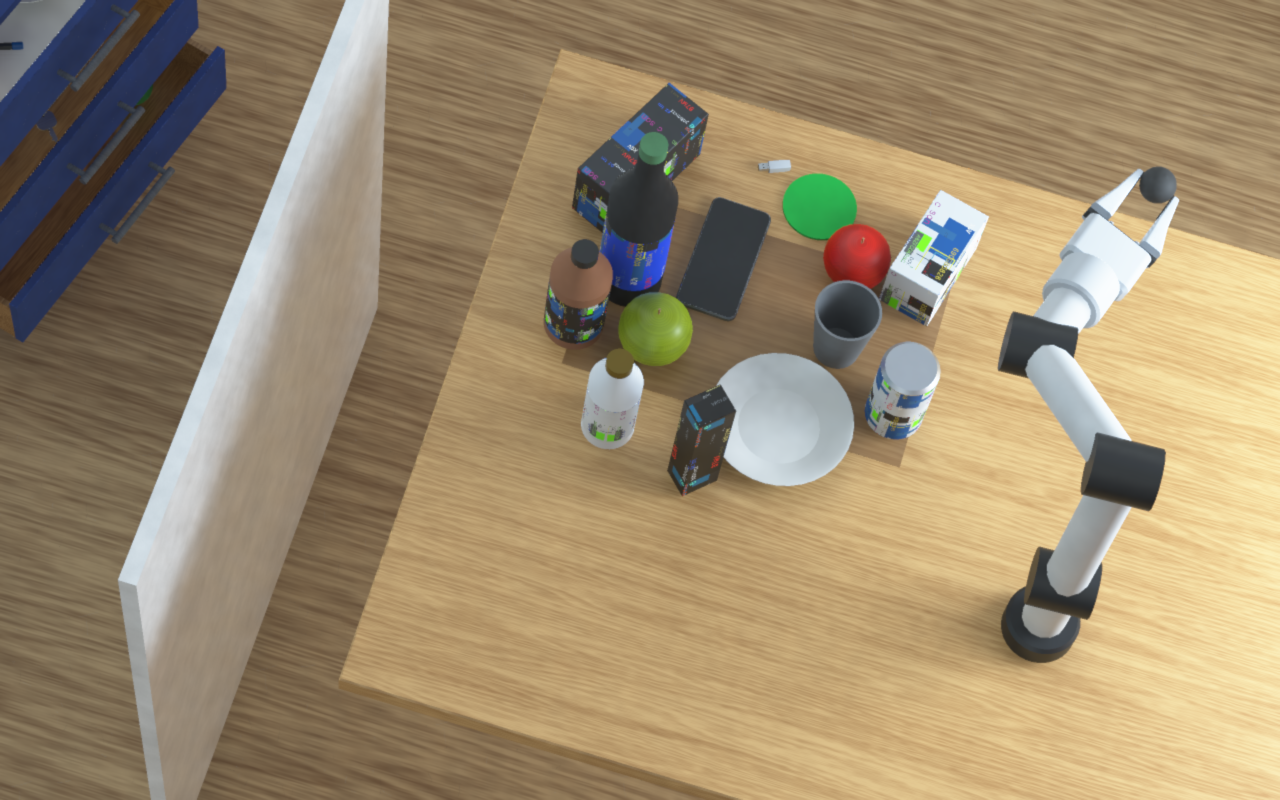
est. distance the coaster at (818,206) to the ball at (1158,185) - 46cm
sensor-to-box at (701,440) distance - 334cm
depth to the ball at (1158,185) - 333cm
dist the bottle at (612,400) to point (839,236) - 36cm
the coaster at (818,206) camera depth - 363cm
